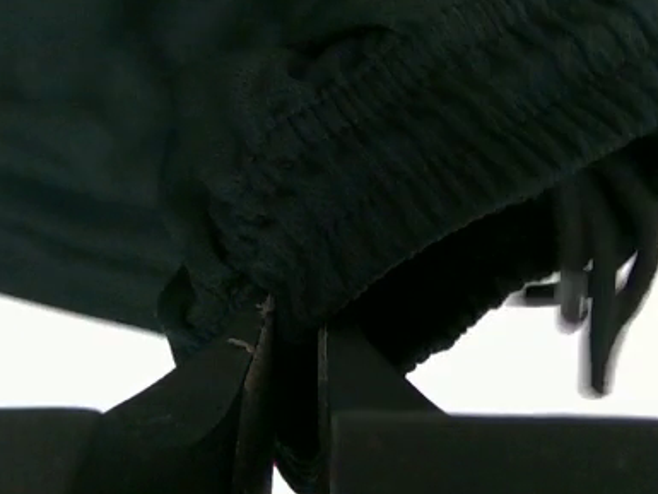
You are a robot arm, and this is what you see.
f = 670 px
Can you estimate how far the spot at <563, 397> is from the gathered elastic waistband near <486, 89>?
Somewhere around 297 mm.

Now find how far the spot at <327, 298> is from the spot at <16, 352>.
roughly 228 mm

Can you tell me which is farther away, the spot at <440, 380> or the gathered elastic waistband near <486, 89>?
Looks like the spot at <440, 380>.

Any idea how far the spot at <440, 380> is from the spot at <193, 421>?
I'd say 295 mm.

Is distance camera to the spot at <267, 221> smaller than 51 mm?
No

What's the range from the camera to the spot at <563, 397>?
I'd say 378 mm.

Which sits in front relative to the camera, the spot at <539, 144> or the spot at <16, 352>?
The spot at <539, 144> is the nearer one.

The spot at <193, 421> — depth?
About 74 mm.

